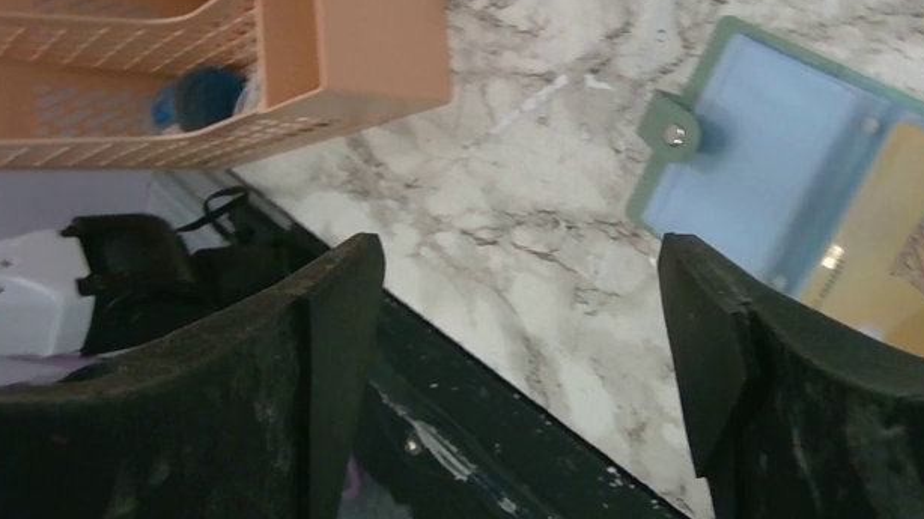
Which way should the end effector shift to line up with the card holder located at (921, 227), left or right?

Right.

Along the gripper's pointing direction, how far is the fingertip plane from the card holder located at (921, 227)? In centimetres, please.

Around 5 centimetres.

